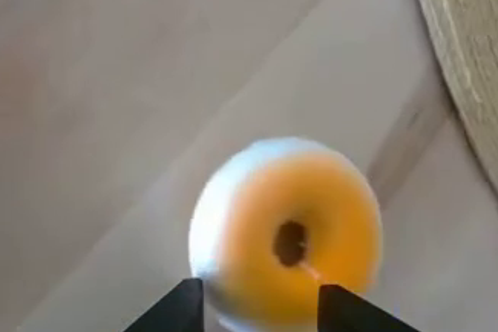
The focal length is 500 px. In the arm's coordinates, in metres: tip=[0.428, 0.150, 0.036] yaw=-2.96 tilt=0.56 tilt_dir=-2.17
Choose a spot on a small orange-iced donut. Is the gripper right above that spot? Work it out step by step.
Small orange-iced donut: pixel (284, 237)
Going straight down, the gripper lands at: (253, 298)
Gap right in the image ≈ 0.010 m
Gap up in the image ≈ 0.013 m
Image right, in the arm's axes = (cos(yaw), sin(yaw)) = (cos(-2.96), sin(-2.96)) = (-0.984, -0.181)
Image up, in the arm's axes = (-sin(yaw), cos(yaw)) = (0.181, -0.984)
Move = gap right × image right + gap up × image up = 0.010 × (-0.984, -0.181) + 0.013 × (0.181, -0.984) = (-0.007, -0.015) m
New position = tip + move = (0.428, 0.150) + (-0.007, -0.015) = (0.421, 0.135) m
Length of the move = √((-0.007)² + (-0.015)²) = 0.017 m
Lined up (within 0.02 m)? 0.017 < 0.02, so yes
